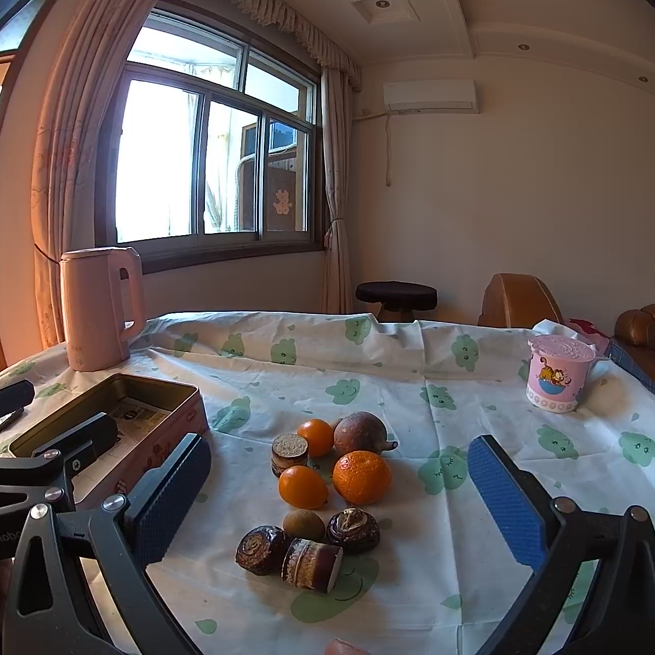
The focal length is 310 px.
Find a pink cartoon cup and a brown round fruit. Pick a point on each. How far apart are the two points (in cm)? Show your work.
Pink cartoon cup: pixel (560, 360), depth ≈ 32.0 cm
Brown round fruit: pixel (361, 430), depth ≈ 26.2 cm
Difference across the image ≈ 26.8 cm
Depth difference = 32.0 - 26.2 = 5.8 cm
Straight-line distance = sqrt(difference across the image^2 + depth difference^2) = sqrt(26.8^2 + 5.8^2) = 27.4 cm
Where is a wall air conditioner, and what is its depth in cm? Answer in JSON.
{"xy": [451, 95], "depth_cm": 177.1}
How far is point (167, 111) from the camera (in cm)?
106.2
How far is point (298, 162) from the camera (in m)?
2.15
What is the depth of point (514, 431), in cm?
31.0
